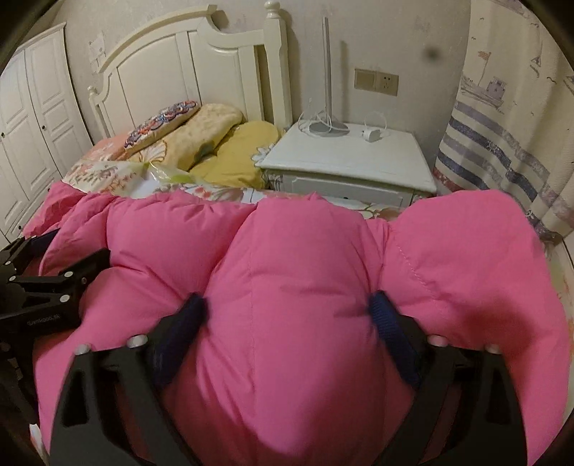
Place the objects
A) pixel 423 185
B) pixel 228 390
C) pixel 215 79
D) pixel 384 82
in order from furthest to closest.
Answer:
1. pixel 215 79
2. pixel 384 82
3. pixel 423 185
4. pixel 228 390

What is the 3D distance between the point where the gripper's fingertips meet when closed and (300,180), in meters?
0.552

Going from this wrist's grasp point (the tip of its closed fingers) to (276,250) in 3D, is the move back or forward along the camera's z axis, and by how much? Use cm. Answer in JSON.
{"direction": "back", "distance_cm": 2.3}

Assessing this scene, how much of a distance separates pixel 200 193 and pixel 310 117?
2.463 ft

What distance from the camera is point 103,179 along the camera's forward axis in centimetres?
30.3

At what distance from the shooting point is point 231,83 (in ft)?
2.540

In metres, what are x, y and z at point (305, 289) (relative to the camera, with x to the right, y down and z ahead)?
(0.007, 0.022, 0.092)

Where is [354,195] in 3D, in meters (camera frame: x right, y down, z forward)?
(0.195, -0.121, 0.618)

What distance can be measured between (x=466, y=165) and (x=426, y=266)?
24.53 inches

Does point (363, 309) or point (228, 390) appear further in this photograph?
point (363, 309)

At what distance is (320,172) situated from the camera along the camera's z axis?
0.596m

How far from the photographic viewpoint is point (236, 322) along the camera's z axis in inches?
3.50

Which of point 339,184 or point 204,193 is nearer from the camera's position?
point 204,193

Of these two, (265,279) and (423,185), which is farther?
(423,185)

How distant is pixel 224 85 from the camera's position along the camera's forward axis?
0.786 metres

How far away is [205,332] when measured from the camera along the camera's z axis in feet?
0.294

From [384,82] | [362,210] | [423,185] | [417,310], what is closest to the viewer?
[417,310]

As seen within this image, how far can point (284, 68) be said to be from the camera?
67.8cm

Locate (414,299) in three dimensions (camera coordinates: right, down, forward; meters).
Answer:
(0.064, 0.031, 0.095)

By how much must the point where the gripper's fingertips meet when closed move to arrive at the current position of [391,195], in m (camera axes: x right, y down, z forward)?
(0.297, -0.156, 0.449)

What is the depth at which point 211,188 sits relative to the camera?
0.311 m

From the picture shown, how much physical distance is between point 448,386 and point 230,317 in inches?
3.52

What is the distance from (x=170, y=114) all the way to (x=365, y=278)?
0.913m

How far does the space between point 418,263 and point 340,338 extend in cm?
6.1

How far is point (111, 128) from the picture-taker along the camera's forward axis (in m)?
1.127

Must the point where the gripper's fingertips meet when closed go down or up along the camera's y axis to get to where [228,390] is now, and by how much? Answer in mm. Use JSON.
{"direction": "down", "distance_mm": 23}

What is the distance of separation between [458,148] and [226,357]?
28.51 inches
